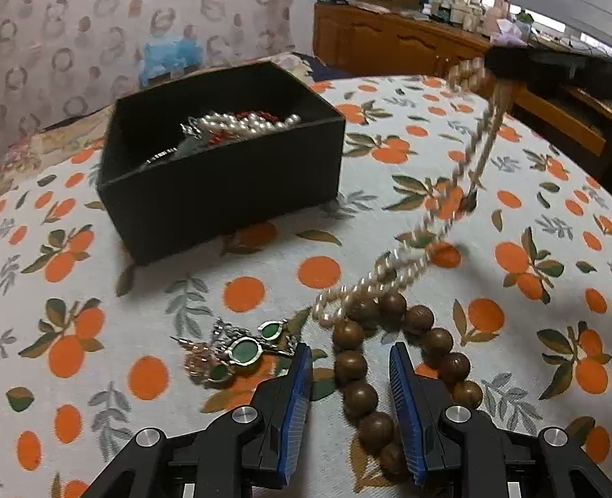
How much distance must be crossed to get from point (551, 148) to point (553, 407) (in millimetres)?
304

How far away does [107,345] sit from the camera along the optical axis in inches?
5.31

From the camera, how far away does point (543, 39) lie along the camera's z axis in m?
1.00

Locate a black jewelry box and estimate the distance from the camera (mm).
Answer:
(225, 165), 148 mm

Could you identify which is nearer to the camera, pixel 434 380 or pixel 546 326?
pixel 434 380

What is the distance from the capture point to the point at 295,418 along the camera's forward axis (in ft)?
0.28

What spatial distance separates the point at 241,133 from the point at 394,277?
13.5 centimetres

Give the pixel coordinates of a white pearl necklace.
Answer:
[413,260]

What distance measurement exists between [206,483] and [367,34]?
1961 millimetres

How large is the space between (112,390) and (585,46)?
1.84 metres

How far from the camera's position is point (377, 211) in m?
0.20

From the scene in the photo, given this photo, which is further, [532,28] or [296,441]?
[532,28]

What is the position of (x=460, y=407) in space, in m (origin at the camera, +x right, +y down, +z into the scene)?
(0.040, 0.042, 0.072)

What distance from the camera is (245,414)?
0.08 m

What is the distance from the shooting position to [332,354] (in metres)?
0.14

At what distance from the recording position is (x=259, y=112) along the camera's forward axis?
0.829 ft

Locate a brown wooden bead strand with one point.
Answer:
[379,378]

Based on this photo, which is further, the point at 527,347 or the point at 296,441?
the point at 527,347

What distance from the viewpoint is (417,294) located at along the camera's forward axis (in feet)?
0.51

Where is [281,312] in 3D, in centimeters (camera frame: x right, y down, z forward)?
(-1.2, 2.9, 14.9)
